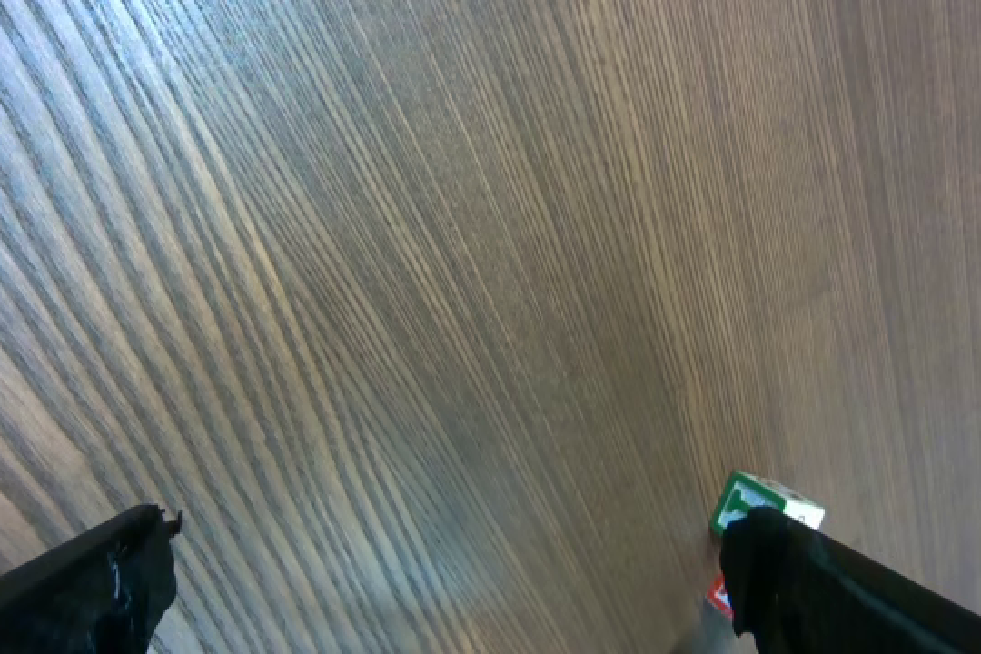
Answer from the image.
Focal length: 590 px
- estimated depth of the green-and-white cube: 266 mm
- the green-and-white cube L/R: right
